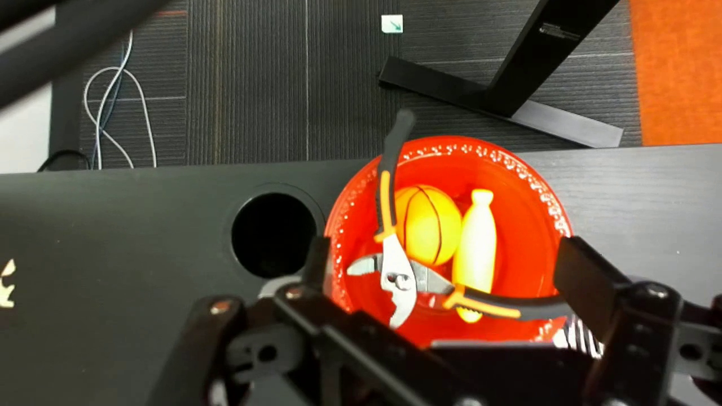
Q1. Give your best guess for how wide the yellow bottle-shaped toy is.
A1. Roughly 2.7 centimeters.

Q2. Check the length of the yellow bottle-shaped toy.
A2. Roughly 7.0 centimeters.

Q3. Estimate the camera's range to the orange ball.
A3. Roughly 28.1 centimeters.

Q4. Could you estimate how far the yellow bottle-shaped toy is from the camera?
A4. Roughly 29.2 centimeters.

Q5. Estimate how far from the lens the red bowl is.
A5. Roughly 28.7 centimeters.

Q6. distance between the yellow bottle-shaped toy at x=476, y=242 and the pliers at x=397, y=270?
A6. Roughly 6.1 centimeters.

